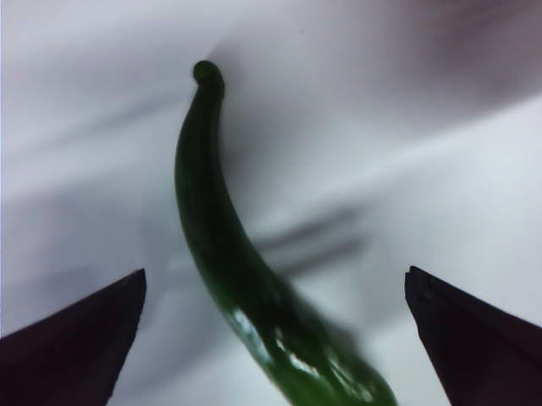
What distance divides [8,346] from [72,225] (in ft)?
0.308

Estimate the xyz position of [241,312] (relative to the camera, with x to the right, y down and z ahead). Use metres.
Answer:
(-0.013, 0.041, 0.143)

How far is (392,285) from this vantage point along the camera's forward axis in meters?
0.174

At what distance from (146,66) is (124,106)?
2.0cm

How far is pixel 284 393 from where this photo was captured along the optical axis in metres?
0.151

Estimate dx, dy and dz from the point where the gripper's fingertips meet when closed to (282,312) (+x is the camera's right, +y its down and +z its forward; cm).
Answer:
(0.2, 1.5, 1.4)

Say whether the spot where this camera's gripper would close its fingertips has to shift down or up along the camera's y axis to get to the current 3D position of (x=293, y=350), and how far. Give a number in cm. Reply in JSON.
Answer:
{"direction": "down", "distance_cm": 2.8}

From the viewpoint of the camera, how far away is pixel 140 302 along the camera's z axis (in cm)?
11.4

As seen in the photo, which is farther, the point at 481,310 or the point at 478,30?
the point at 478,30

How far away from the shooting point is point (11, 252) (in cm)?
15.5

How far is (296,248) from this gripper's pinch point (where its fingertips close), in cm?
3.6

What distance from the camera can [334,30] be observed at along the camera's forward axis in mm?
169

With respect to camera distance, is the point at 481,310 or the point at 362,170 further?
the point at 362,170

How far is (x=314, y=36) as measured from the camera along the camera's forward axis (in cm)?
16.9

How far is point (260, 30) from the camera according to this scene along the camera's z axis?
0.548 ft

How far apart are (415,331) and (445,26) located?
5.34 inches

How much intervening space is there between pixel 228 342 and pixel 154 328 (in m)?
0.031

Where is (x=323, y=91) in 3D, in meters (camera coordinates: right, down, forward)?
(0.020, -0.049, 0.170)

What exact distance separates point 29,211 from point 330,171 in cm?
12.8

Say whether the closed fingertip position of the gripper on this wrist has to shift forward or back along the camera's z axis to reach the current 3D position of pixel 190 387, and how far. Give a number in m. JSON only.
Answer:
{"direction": "back", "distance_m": 0.049}

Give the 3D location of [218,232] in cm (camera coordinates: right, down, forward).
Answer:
(-2.2, 1.1, 14.5)

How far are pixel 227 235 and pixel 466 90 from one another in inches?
4.89

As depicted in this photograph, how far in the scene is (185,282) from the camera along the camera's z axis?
162 millimetres

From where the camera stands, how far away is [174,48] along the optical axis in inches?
6.50
